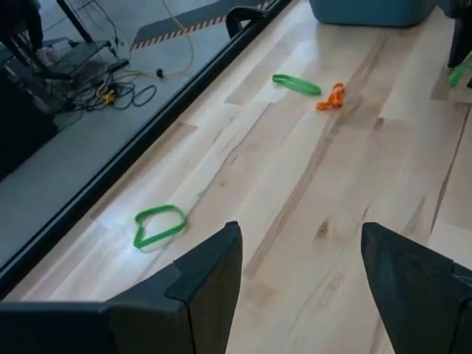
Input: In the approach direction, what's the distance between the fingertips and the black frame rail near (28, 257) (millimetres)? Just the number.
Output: 194
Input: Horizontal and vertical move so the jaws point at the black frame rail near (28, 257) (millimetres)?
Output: left by 277, then down by 139
